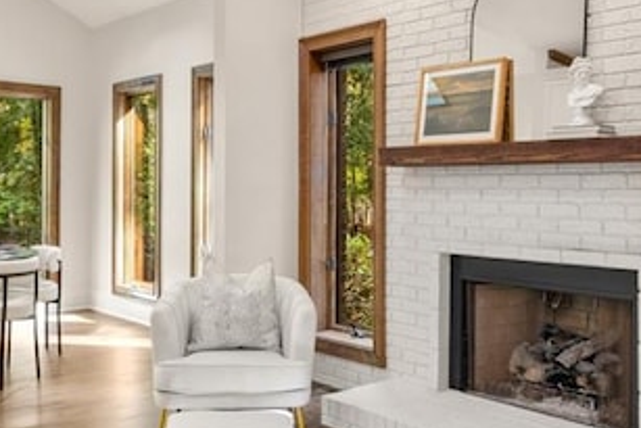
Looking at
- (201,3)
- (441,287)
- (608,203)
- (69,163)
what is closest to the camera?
(608,203)

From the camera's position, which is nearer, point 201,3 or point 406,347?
point 406,347

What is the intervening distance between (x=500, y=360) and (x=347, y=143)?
69.9 inches

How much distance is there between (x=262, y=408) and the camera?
11.1 feet

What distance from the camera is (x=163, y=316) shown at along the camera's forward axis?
3.51 metres

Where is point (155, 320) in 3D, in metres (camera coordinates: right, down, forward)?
(-0.73, 0.48, 3.51)

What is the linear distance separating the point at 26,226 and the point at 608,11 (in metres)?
6.10

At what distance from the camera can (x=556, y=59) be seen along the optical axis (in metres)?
3.71

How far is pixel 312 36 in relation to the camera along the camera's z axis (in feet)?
16.7

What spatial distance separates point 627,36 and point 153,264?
513 cm

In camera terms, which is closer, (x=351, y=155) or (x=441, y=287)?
(x=441, y=287)

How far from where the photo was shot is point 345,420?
13.4 ft

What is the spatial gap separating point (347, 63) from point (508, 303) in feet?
6.39

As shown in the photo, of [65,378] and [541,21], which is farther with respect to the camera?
[65,378]

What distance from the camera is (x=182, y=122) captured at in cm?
690

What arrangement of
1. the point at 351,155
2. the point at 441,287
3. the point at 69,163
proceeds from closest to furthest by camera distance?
the point at 441,287 → the point at 351,155 → the point at 69,163

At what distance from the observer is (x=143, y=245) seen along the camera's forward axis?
7639 mm

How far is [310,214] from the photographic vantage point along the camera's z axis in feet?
16.9

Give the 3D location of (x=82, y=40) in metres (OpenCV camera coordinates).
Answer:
(-2.41, -1.76, 8.02)

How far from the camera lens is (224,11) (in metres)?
4.84

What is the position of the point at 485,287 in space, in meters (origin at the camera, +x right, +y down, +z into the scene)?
(0.91, 0.40, 4.21)

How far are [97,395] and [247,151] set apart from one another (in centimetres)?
178

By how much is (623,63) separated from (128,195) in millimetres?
5417
